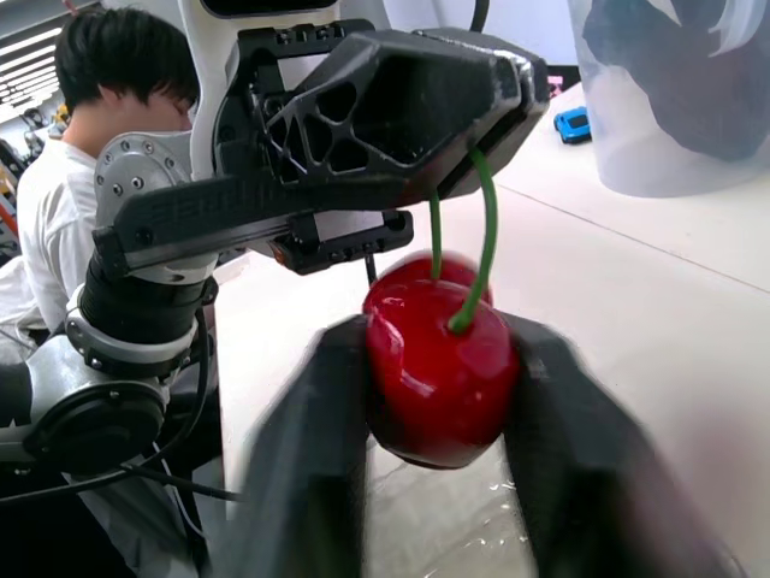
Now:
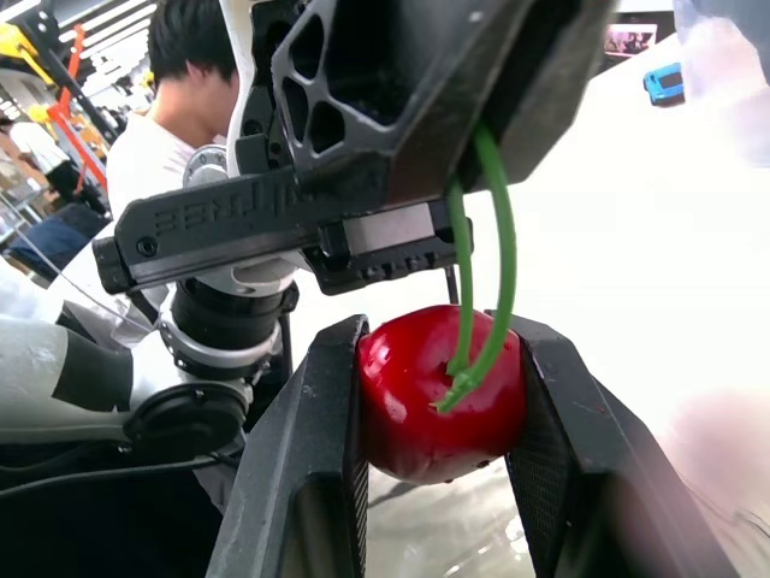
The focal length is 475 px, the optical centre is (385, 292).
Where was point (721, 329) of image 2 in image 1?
[629, 340]
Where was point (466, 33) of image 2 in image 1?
moved
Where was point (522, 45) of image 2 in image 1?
on the gripper
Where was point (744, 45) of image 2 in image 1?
[636, 91]
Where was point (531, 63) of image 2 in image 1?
on the gripper
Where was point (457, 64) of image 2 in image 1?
moved
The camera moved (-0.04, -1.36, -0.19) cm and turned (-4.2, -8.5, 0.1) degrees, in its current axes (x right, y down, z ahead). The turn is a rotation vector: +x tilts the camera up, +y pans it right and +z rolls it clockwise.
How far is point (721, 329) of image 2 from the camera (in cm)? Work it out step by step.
In image 1: (629, 340)
Lens distortion: small
With the camera's turn undone = (629, 340) rotated by (4.2, 8.5, -0.1) degrees = (725, 307)
Disparity in y = 307 − 329 = -22 px
Pixels from centre = 307 − 292 = 15 px
Depth = (focal length × move down − pixels from centre × move ahead) ÷ disparity = (475 × (-1.36) − 15 × (-0.19)) ÷ (-22) = (-646 − (-2.85)) ÷ (-22) = -643.15 ÷ (-22) = 29.2 cm
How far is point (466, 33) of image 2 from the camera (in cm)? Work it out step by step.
In image 1: it moved, so can't triangulate
Depth by eye ≈ 5.7 cm
